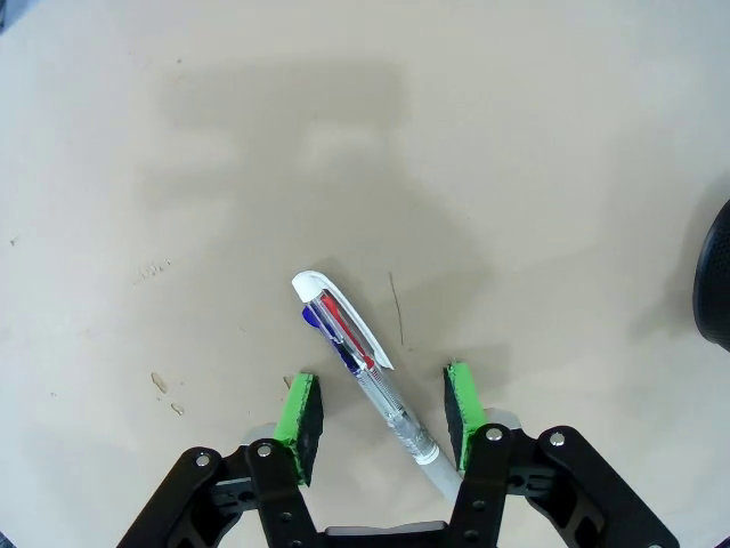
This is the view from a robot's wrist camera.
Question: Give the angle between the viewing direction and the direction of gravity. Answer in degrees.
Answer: About 18°

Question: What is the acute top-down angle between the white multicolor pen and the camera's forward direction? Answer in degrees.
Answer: About 28°

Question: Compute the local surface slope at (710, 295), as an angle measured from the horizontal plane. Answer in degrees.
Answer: About 79°

